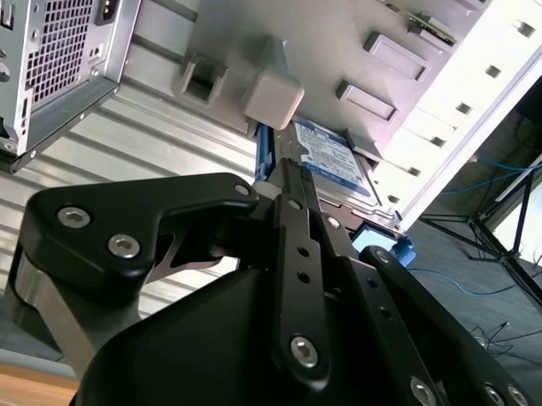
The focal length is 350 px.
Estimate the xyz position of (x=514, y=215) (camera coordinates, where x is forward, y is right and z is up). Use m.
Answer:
(1.240, 0.858, -0.044)

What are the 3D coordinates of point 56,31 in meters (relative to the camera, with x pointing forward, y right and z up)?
(0.203, -0.127, 0.102)

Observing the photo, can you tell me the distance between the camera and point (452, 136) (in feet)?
1.203

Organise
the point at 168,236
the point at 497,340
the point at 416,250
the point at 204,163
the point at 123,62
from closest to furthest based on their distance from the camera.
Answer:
the point at 168,236
the point at 123,62
the point at 204,163
the point at 416,250
the point at 497,340

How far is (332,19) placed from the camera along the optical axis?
29.7cm

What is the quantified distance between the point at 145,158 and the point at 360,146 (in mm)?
223

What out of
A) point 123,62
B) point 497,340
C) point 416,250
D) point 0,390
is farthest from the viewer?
point 497,340

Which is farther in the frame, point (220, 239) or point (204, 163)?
point (204, 163)

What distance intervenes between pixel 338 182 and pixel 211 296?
0.188 m

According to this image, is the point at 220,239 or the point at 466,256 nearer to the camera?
the point at 220,239

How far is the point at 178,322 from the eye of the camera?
0.217ft

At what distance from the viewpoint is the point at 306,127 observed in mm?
317

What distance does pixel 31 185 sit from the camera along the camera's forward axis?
388mm

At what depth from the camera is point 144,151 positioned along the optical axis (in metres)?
0.369

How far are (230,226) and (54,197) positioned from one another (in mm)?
49

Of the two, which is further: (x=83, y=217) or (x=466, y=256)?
(x=466, y=256)

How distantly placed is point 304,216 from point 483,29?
30.6 centimetres

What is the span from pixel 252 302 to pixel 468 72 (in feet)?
1.139

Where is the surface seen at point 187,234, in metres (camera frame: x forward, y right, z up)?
(0.101, -0.024, -0.009)

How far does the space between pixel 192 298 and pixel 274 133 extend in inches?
8.33

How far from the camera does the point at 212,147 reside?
1.208ft

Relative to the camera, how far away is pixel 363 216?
231 millimetres

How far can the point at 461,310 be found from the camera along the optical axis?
1727 mm
